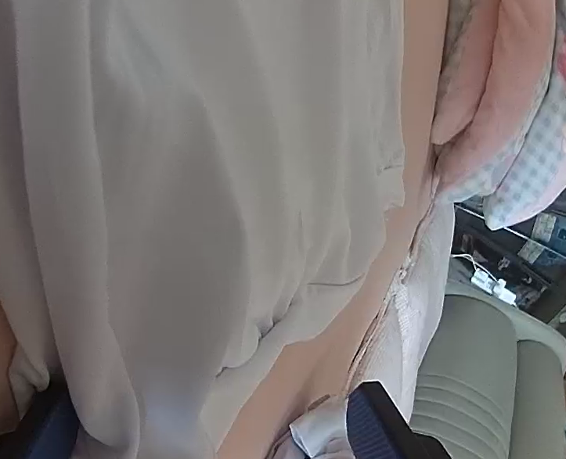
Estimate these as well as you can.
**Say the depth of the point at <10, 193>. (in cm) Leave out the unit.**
7.5

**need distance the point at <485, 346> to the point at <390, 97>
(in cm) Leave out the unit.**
109.7

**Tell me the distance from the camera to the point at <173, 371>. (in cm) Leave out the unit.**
11.8

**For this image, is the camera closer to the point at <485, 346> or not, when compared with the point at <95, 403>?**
No

